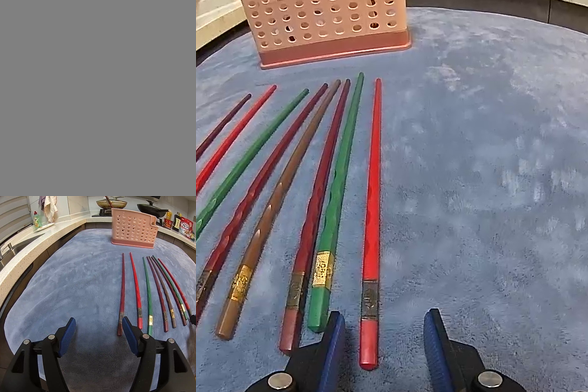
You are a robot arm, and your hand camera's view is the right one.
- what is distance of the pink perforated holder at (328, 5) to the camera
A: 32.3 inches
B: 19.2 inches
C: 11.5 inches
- C
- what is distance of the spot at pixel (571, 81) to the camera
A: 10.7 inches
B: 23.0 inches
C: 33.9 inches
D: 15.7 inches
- A
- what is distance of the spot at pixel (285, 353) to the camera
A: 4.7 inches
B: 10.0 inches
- A
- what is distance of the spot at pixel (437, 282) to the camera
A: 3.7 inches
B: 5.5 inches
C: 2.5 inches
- B
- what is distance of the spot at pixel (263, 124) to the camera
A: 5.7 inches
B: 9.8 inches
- B
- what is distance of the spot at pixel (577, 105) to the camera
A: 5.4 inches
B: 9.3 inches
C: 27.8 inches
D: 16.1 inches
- B
